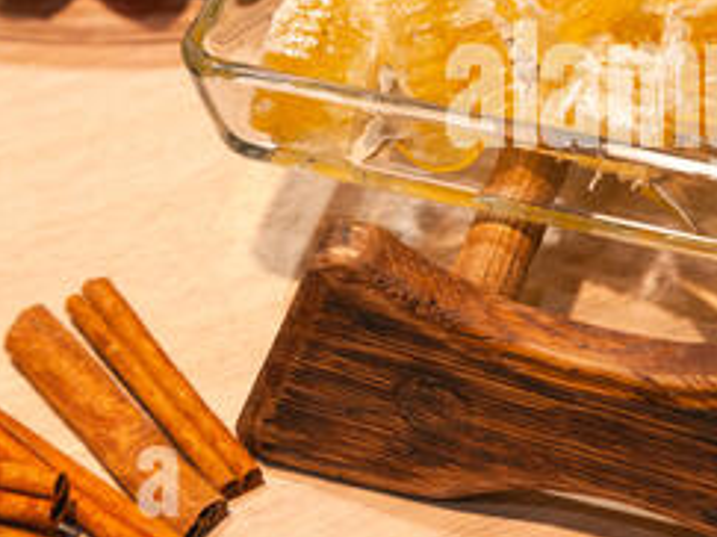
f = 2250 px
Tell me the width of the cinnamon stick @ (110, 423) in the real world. Roughly 1.6 centimetres
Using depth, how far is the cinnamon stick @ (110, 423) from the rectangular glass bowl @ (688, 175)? Roughly 16.8 centimetres
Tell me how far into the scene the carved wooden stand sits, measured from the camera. Roughly 53.4 centimetres
